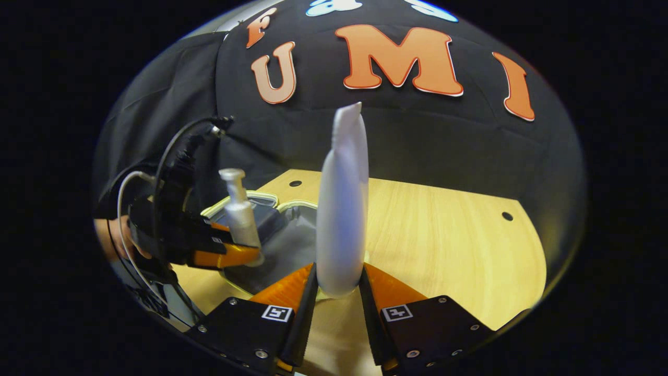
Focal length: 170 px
Q: Compared with the spot at column 342, row 293, is the light wooden table at column 443, row 235 farther from the camera? True or false?
A: True
Q: Depth to the white squeeze tube at column 342, row 209, please. Report lengths in millimetres.
A: Looking through the camera, the white squeeze tube at column 342, row 209 is about 93 mm away.
Q: Can you tell how far the suitcase at column 276, row 245 is from the camera, in millimetres?
A: The estimated depth of the suitcase at column 276, row 245 from the camera is 385 mm.
Q: From the camera, how far is the spot at column 321, row 201, in millimetres?
A: From the viewpoint of this photo, the spot at column 321, row 201 is 96 mm away.
Q: Roughly how much farther back than the spot at column 465, row 127 is the spot at column 259, row 80, in millimetres?
A: The range offset of the spot at column 259, row 80 beyond the spot at column 465, row 127 is 131 mm.
Q: Please verify whether the lens is less than 200 mm from the spot at column 401, row 286. True or false?
A: True
Q: Say the depth of the spot at column 245, row 100. Report lengths in millimetres.
A: The camera sees the spot at column 245, row 100 at a depth of 580 mm.
